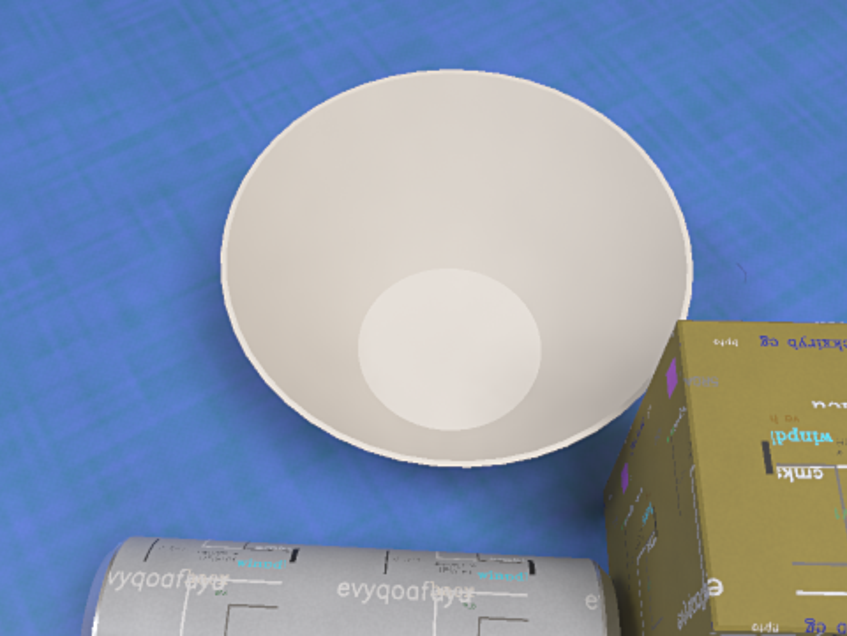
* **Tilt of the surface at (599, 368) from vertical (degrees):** 31
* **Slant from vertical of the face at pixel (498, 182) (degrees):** 31
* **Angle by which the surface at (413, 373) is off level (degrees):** 0
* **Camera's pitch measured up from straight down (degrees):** 30
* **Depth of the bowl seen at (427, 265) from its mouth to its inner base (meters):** 0.060
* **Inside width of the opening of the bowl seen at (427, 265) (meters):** 0.131
